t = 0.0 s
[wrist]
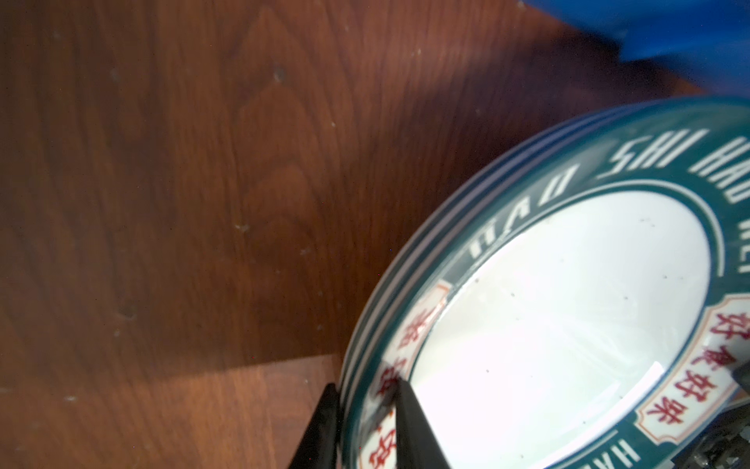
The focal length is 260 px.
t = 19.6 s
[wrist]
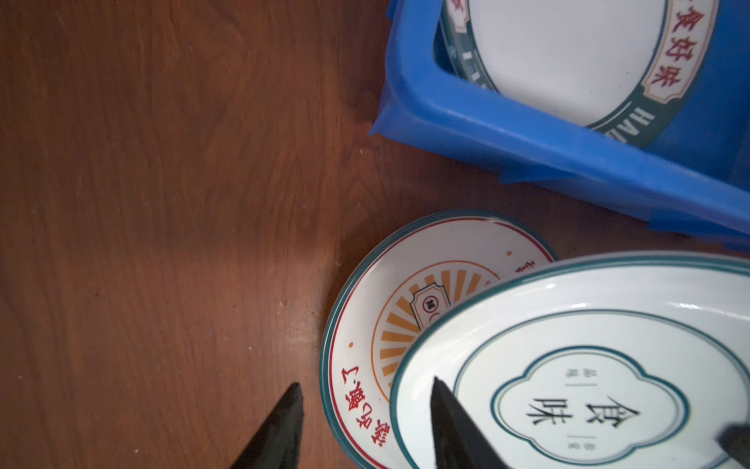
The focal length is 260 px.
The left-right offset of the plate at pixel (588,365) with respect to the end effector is 10.3 centimeters to the right.
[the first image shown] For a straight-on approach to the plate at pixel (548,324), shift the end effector 7.7 centimeters to the right and 1.0 centimeters up.
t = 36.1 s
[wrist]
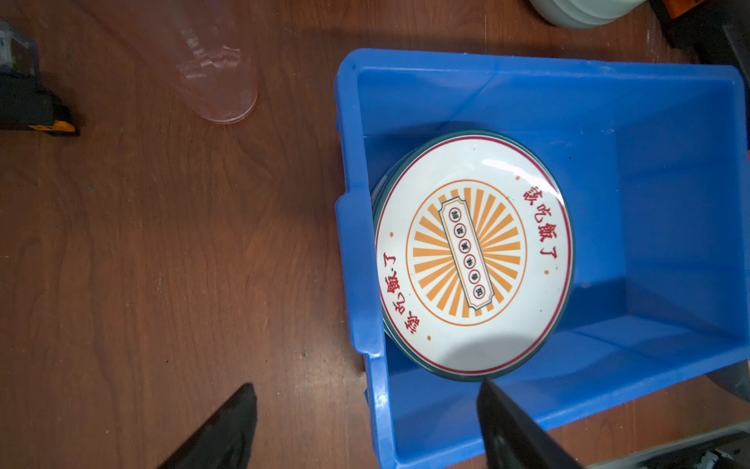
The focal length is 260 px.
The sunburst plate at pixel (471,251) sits 17.6 centimeters from the gripper's fingertips.
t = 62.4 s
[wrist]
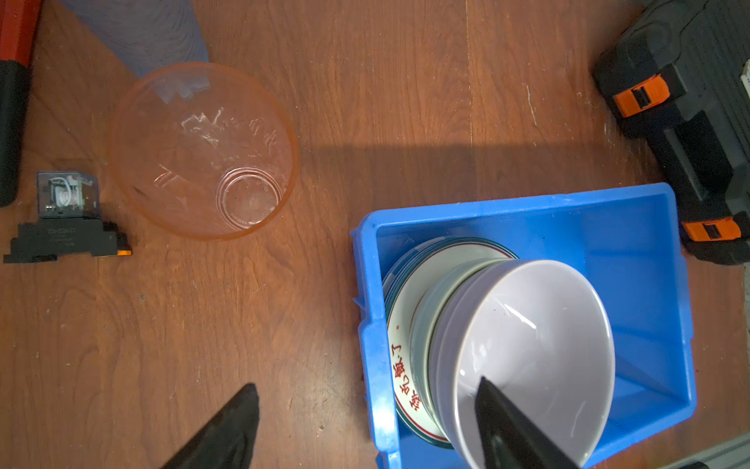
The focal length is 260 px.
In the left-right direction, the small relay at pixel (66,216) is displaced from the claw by 23.7 centimeters to the left.
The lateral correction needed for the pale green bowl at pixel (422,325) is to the right.
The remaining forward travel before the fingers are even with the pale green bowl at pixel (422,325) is 9.9 centimeters.
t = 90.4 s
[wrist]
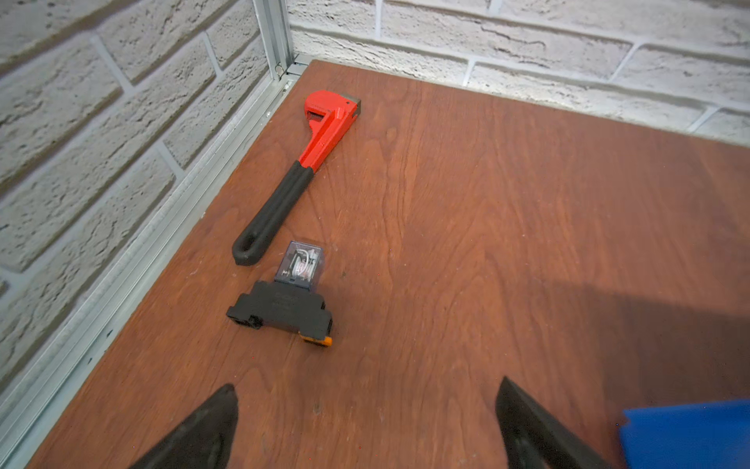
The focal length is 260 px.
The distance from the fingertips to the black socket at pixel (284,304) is 11.1 centimeters.
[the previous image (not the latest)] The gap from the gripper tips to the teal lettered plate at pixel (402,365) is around 18.2 centimeters.
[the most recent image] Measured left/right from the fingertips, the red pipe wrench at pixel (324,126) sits 4.5 centimeters to the left.
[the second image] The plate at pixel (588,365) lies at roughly 12.2 centimeters from the camera.
